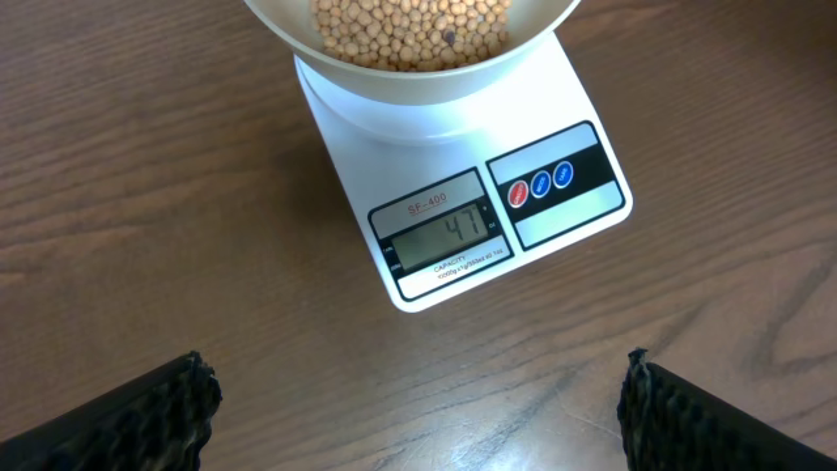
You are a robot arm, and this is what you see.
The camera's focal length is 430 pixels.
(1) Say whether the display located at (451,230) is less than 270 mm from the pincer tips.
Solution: yes
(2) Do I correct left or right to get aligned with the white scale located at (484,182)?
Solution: right
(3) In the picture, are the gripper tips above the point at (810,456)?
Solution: yes
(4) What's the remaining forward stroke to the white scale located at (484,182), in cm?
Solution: 16.1
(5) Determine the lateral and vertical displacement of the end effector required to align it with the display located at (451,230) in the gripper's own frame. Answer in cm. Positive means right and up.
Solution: 1.7, -3.1
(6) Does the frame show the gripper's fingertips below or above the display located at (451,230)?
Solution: below
